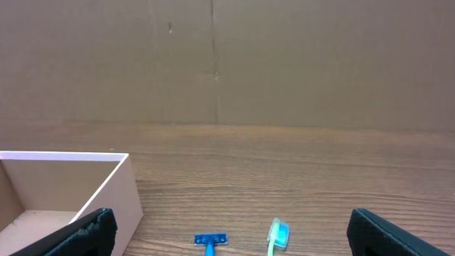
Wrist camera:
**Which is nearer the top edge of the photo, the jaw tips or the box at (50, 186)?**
The box at (50, 186) is closer to the top edge than the jaw tips.

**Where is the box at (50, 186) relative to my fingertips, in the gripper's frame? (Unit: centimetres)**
Shift 25.4 centimetres left, 14.1 centimetres down and 20.8 centimetres forward.

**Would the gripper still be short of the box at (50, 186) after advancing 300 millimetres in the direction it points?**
no

